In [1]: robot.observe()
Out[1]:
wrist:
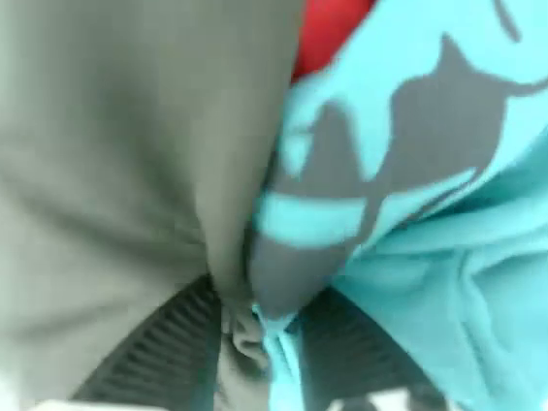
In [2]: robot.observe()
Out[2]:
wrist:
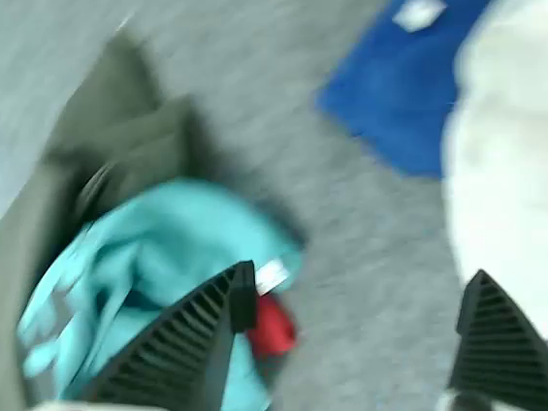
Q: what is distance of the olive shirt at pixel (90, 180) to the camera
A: Roughly 28.4 centimetres.
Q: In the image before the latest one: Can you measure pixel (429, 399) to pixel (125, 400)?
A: Around 5.5 centimetres, point to point.
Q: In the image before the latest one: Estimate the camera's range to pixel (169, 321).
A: Estimated at 10.4 centimetres.
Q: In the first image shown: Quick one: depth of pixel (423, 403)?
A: Close to 7.6 centimetres.
